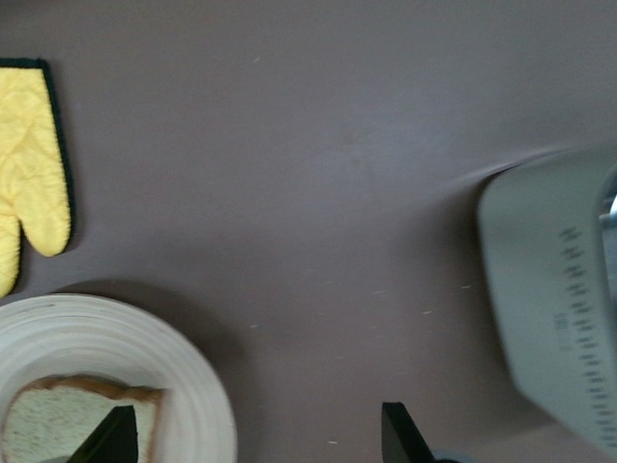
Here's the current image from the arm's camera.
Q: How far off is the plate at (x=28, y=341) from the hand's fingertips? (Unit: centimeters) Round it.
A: Around 33 centimeters
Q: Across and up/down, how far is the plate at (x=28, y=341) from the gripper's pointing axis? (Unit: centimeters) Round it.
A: 23 centimeters left / 4 centimeters down
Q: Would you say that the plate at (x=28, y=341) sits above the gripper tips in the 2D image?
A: Yes
